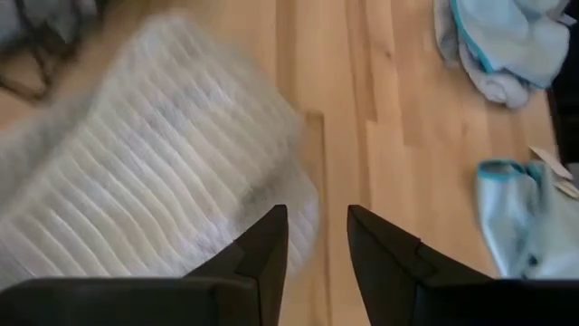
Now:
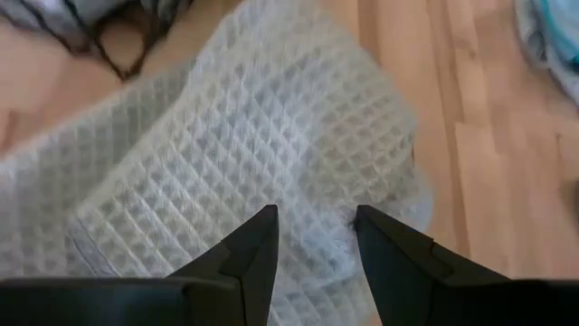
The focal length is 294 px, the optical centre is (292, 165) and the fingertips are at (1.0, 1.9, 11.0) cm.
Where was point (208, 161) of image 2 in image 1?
[112, 177]
